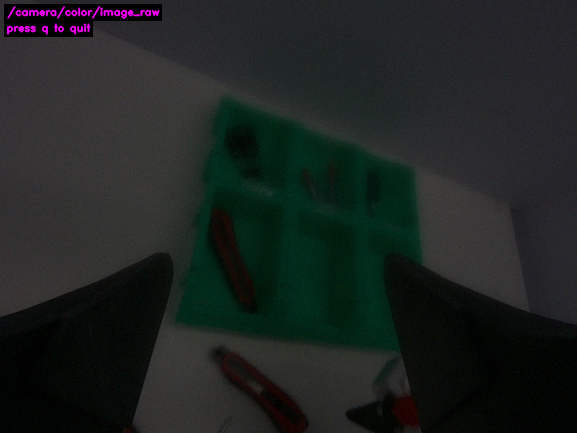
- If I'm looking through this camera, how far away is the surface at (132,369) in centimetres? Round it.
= 11
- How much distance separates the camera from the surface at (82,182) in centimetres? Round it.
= 45
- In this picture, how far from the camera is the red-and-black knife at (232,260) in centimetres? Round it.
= 49
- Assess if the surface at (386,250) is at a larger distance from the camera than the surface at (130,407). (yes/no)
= yes
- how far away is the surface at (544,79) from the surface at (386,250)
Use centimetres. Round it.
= 39
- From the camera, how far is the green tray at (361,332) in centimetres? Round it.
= 50
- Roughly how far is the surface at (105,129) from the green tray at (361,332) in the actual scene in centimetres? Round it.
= 47
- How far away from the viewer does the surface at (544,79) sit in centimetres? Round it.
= 58
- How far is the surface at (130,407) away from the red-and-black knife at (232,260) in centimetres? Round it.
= 38
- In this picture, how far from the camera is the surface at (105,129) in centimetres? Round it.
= 50
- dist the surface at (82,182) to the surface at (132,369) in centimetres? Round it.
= 42
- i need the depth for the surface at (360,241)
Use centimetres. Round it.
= 53
